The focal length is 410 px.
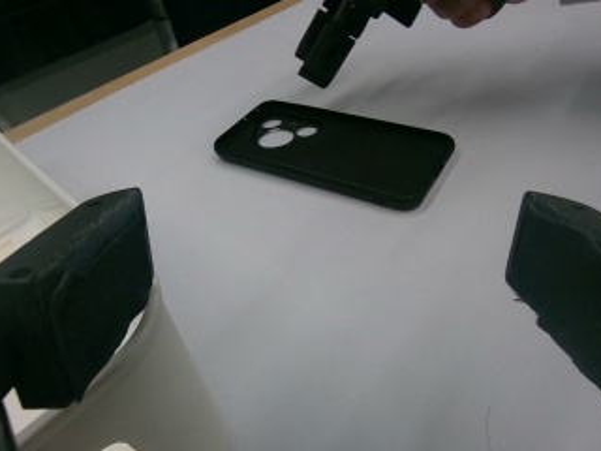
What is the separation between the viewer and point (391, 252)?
224mm

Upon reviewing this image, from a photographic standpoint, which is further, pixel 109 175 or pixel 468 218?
pixel 109 175

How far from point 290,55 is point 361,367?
0.386 m

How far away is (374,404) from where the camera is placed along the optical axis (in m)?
0.165

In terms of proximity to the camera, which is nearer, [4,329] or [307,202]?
[4,329]

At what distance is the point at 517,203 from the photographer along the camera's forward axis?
23.7 cm

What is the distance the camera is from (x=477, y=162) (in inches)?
10.69

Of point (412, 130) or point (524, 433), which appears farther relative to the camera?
point (412, 130)

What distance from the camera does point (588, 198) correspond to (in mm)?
233

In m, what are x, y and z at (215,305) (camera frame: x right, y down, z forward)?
(-0.045, 0.042, 0.214)

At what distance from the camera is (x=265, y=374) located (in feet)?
0.594

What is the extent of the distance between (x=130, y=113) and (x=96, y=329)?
1.268 ft

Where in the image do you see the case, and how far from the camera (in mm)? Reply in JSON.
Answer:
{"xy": [337, 149], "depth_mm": 302}

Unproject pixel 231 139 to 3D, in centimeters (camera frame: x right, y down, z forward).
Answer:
(-5.6, -6.9, 33.2)

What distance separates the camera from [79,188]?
0.319 m

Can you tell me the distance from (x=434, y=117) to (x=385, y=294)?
180mm

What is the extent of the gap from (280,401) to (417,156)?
18.8 cm

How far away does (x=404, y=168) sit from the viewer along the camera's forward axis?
0.275m
